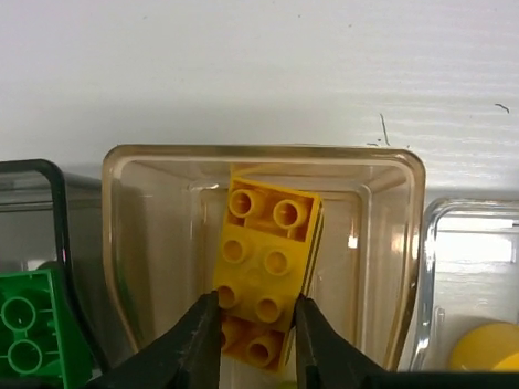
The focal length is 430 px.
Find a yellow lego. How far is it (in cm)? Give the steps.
Position in the image: (272, 228)
Edge pixels: (244, 362), (280, 186)
Apparent size = sqrt((280 - 244)**2 + (362 - 186)**2) = 180 px
True size ~ 5.8 cm
Depth = focal length * true size / apparent size = 430 * 5.8 / 180 = 13.9 cm
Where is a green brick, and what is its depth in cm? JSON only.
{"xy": [31, 338], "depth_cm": 15.9}
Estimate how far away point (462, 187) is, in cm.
16.5
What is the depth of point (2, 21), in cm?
17.3
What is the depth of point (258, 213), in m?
0.14
